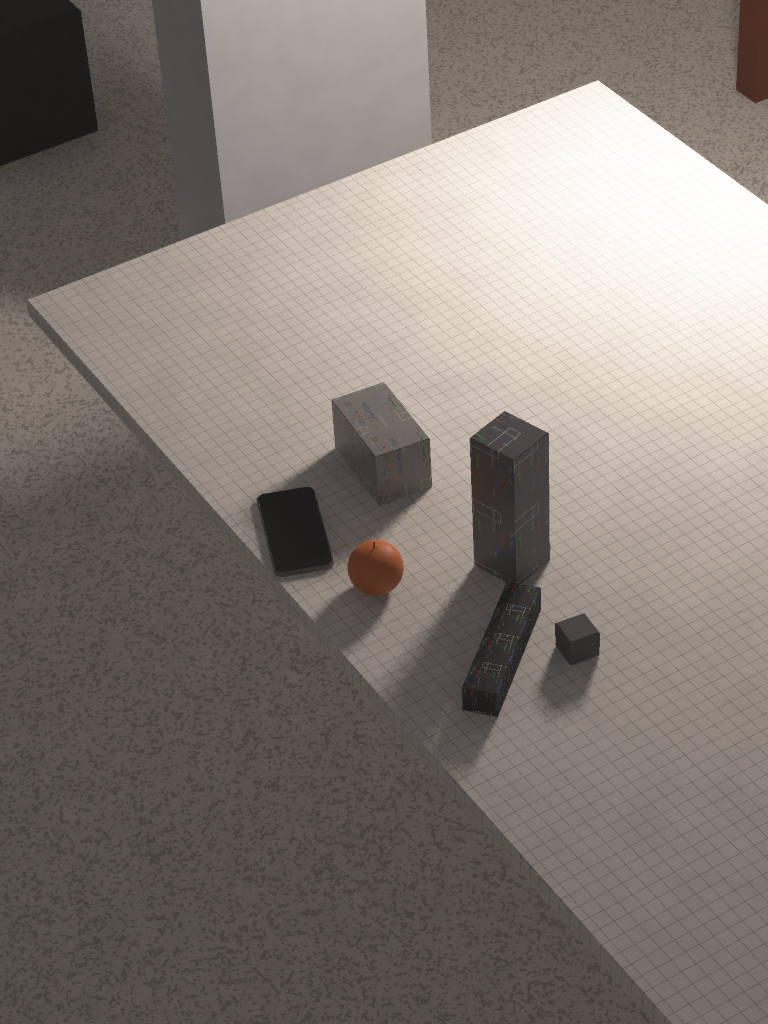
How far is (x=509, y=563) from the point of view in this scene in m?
3.010

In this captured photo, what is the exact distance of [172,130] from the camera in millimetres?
4281

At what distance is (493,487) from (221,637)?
104.8 centimetres

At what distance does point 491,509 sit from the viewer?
117.18 inches

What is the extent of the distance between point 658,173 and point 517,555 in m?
0.922

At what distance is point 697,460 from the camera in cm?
319.3

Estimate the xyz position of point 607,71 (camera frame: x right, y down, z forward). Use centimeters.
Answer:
(45.8, -90.2, 509.9)

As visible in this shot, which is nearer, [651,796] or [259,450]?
[651,796]

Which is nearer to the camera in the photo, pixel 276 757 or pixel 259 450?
pixel 259 450

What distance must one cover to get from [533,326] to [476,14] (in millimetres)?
2039

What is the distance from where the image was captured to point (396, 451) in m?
3.113

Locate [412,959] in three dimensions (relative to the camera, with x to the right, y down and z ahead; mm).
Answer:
(39, 611, 3402)

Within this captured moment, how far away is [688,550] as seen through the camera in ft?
10.056

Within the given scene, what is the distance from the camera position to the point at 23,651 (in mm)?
3897

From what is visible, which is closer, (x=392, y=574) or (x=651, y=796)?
(x=651, y=796)

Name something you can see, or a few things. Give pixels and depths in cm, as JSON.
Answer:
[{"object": "block", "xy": [577, 639], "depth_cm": 290.2}]

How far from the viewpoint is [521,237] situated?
141.10 inches

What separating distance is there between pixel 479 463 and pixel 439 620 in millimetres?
200
